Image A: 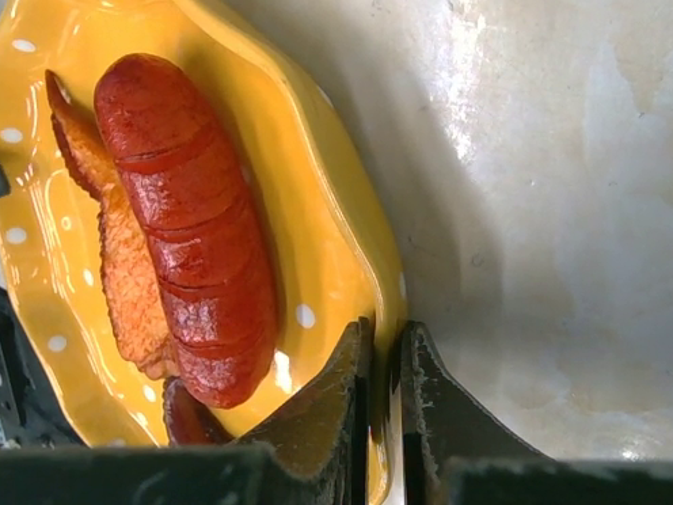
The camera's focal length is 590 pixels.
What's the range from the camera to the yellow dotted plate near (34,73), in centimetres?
20.7 centimetres
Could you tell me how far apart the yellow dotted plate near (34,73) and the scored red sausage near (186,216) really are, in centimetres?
10.2 centimetres
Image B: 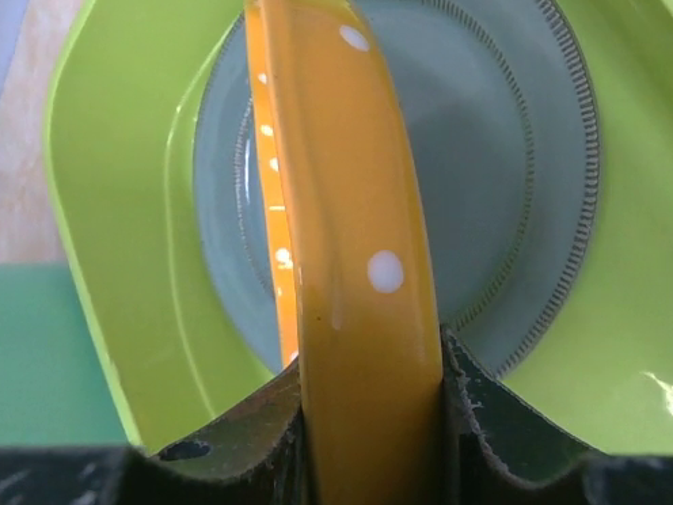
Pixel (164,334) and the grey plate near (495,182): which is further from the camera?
pixel (164,334)
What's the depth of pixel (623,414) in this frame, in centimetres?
21.6 centimetres
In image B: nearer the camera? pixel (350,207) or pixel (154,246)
pixel (350,207)
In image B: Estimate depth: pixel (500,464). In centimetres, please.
6.1 centimetres
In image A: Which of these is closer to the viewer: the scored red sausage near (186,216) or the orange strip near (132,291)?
the scored red sausage
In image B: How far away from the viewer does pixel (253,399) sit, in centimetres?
9.6 centimetres
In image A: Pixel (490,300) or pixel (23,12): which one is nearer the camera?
pixel (490,300)
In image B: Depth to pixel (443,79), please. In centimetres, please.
24.9 centimetres
